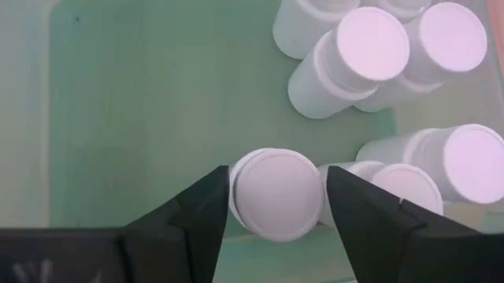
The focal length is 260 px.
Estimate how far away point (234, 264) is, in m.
0.16
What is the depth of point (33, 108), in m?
0.15
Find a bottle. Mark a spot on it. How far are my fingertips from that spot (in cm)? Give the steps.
Where the fingertips would meet: at (276, 187), depth ≈ 10.9 cm
Bottle: at (277, 195), depth ≈ 9.7 cm
Ahead = object depth − fingertip depth = 9.7 − 10.9 = -1.2 cm
Right of the fingertips ≈ -0.1 cm
Down from the fingertips ≈ 0.1 cm
Straight-line distance = √(ahead² + right² + down²) = √((-1.2)² + (-0.1)² + 0.1²) = 1.2 cm
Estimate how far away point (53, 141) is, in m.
0.15
